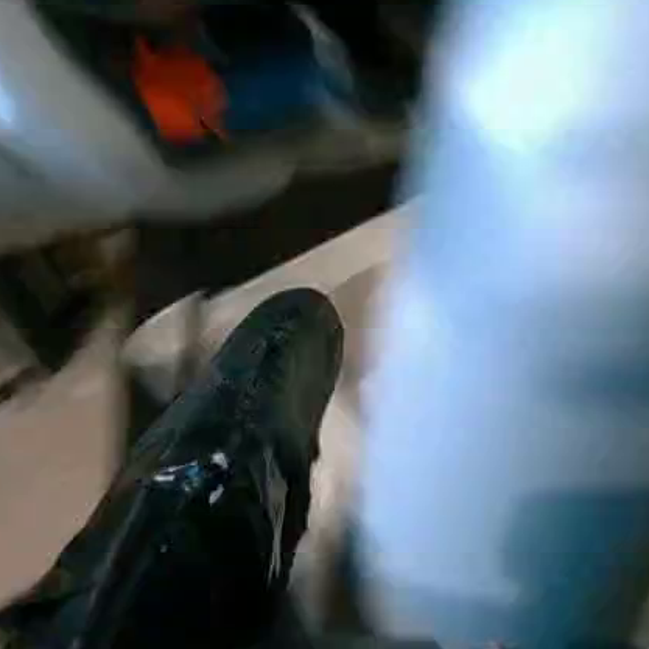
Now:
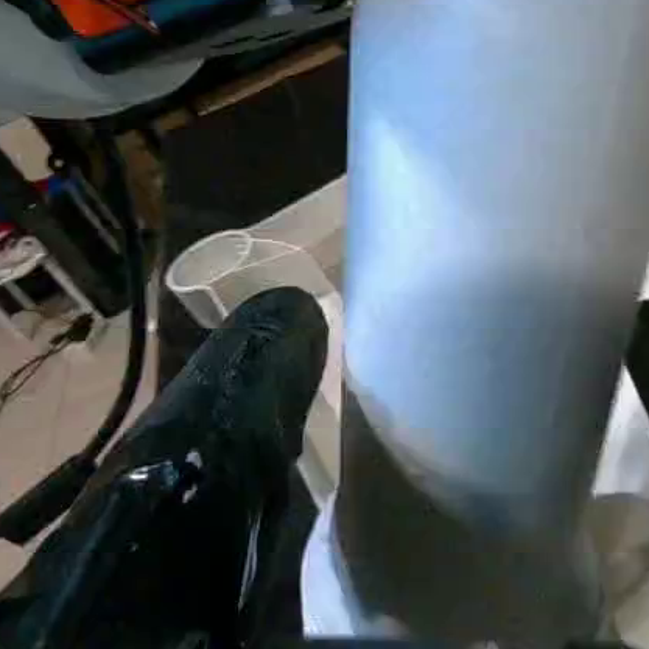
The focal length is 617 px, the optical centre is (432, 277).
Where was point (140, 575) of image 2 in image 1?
on the gripper
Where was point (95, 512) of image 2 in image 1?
on the gripper
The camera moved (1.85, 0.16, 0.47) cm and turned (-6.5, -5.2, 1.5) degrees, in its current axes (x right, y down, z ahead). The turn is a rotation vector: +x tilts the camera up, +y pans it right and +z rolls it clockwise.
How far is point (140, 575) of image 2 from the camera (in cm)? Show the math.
In image 1: it moves with the camera, so can't triangulate
Depth by eye: about 5.8 cm
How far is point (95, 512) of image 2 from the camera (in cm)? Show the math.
In image 1: it moves with the camera, so can't triangulate
Depth by eye: about 6.0 cm
